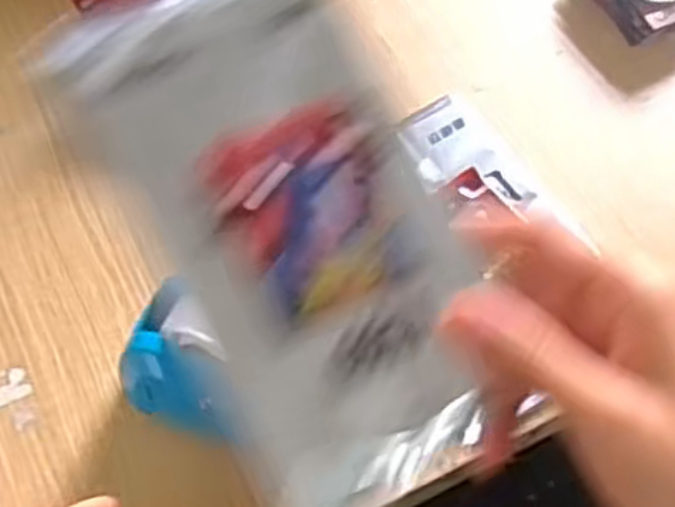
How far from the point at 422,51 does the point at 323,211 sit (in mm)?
309

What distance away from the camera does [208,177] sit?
31.4 centimetres

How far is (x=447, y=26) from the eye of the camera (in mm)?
612

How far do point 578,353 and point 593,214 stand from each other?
23.6 cm

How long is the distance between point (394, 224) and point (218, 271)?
0.06 meters

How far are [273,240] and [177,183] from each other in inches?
1.39

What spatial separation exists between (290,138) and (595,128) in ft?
0.97

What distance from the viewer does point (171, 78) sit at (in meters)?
0.31

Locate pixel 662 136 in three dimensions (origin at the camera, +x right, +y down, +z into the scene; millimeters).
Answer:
(188, -68, 564)

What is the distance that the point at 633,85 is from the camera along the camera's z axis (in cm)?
58.4

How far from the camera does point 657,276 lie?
511 mm

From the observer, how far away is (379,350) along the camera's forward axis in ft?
1.03

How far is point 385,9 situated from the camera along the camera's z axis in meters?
0.62

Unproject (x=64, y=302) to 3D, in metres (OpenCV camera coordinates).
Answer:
(-0.141, 0.025, 0.510)

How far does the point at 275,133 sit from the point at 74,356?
22.2 cm

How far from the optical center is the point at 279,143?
323 millimetres

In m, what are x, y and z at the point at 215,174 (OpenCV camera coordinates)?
(-0.039, -0.025, 0.315)

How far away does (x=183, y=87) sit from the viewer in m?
0.32
